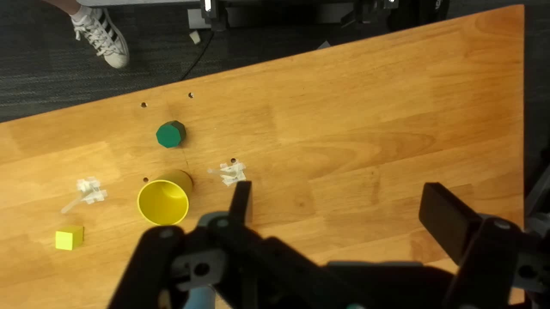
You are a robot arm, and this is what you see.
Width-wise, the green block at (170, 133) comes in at 1.8 inches.
